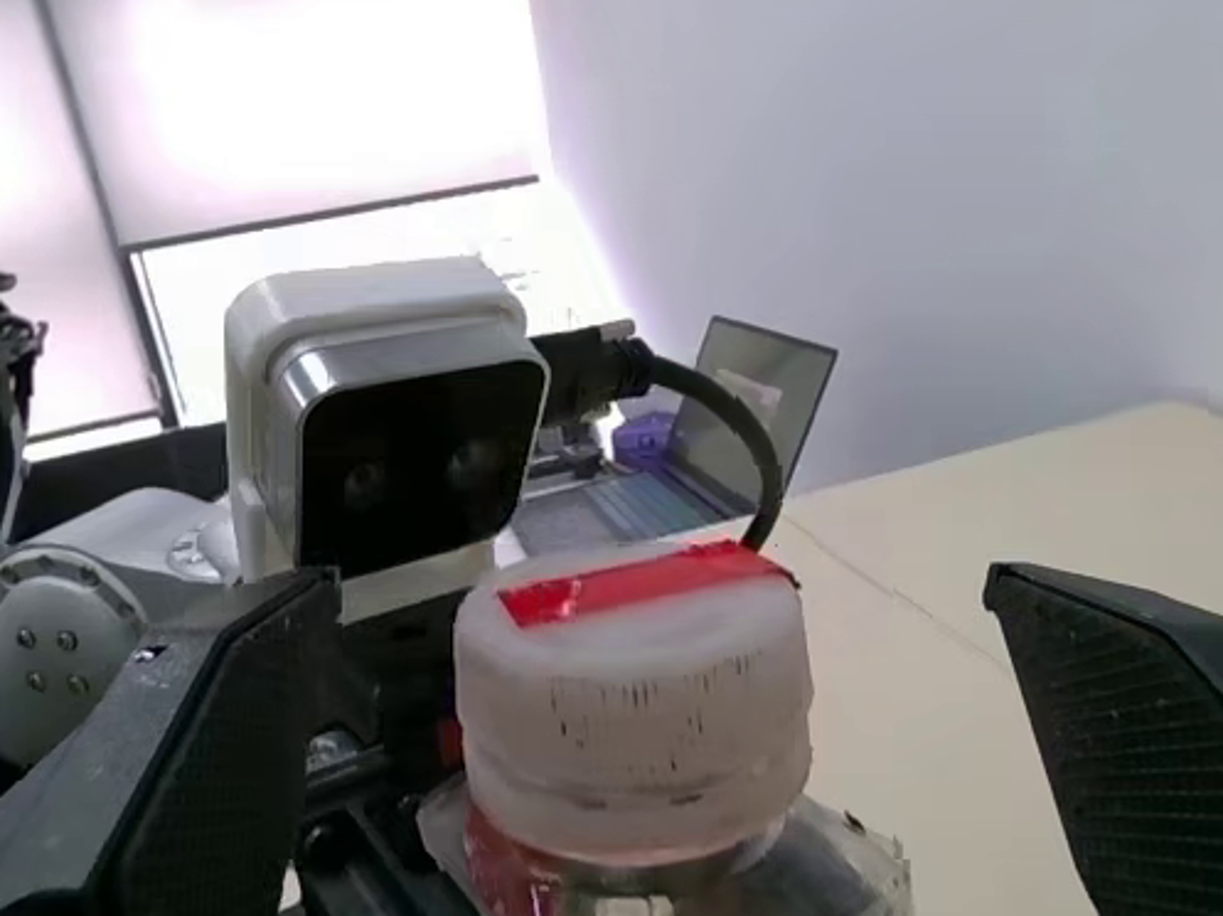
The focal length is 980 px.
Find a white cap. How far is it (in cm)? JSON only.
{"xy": [636, 732], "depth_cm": 9.3}
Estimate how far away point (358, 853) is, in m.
0.136
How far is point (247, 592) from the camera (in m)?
0.090
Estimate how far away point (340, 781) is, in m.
0.147
